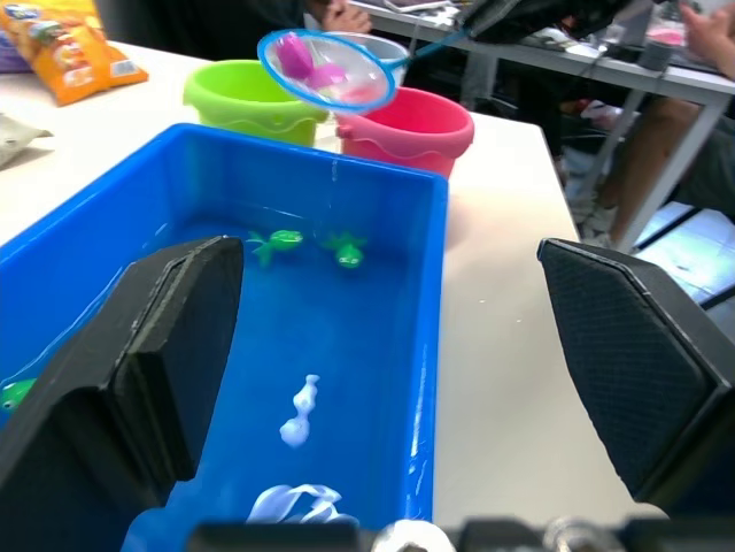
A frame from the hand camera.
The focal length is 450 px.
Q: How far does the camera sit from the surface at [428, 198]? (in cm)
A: Roughly 29.7 centimetres.
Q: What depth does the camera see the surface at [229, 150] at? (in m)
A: That's 0.308 metres.
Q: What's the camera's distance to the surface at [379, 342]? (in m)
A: 0.264 metres from the camera.
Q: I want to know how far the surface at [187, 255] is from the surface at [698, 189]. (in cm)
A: Best guess: 147.5 centimetres.
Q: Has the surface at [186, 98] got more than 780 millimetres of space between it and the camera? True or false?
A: false
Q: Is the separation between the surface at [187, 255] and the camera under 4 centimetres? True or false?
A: false
